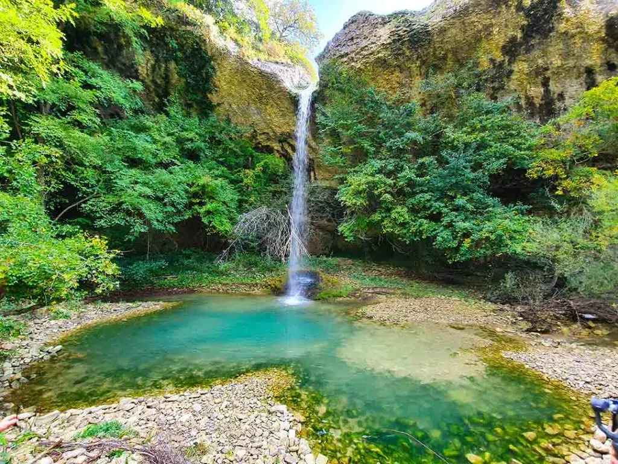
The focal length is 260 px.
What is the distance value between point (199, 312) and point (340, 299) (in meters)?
4.01

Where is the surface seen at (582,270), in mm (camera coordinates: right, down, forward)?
(5493, 781, 5293)

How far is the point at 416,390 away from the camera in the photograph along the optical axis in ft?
11.5

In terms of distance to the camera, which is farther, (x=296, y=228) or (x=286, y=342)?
(x=296, y=228)

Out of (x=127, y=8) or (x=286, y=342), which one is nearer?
(x=286, y=342)

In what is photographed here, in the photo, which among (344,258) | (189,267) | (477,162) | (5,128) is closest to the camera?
(5,128)

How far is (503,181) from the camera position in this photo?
29.7ft

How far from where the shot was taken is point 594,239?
5.02 m

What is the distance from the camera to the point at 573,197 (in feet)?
24.2

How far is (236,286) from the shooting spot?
9.27 metres

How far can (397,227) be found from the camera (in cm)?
845

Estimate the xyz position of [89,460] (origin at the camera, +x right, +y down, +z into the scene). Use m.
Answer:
(-1.81, 1.89, 2.18)

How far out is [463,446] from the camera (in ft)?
8.63

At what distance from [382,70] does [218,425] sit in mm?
11878

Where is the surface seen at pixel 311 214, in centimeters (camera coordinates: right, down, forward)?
(10, -82, 1211)

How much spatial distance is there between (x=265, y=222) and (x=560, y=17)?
11450mm

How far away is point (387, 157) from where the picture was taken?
30.3ft

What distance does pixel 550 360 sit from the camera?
4.12 metres

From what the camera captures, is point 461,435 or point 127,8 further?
point 127,8

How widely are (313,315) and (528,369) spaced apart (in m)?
4.28

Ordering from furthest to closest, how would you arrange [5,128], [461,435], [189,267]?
1. [189,267]
2. [5,128]
3. [461,435]

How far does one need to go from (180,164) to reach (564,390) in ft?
36.8

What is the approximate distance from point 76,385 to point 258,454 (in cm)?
292
